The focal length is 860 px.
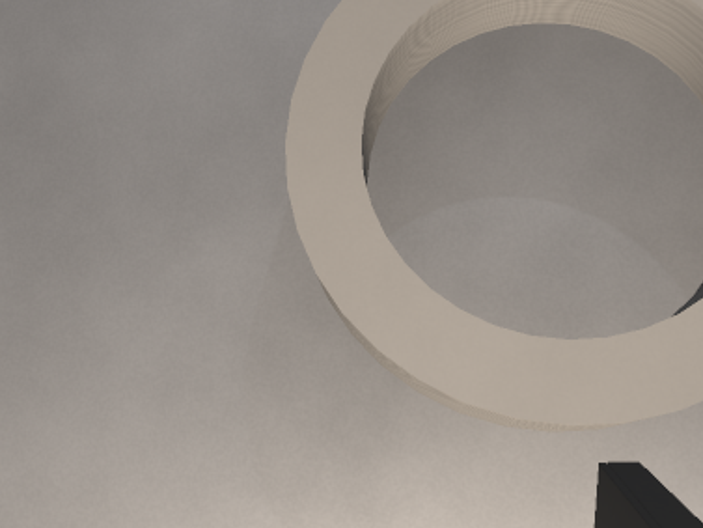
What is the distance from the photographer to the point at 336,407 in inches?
7.10

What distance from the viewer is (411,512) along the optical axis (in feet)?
0.572

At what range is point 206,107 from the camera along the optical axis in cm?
19.9

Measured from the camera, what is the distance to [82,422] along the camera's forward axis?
0.600 ft

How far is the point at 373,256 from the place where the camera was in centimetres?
16.3

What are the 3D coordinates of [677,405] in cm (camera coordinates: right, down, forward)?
(5.6, 2.4, 15.3)

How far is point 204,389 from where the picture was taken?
18.3cm

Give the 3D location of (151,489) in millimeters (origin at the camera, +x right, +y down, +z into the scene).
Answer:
(-42, 47, 179)

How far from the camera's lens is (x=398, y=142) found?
7.62 inches

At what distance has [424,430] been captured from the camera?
0.178m

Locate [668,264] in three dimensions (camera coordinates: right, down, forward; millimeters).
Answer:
(65, 0, 183)

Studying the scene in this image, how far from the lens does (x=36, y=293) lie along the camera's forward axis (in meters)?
0.191
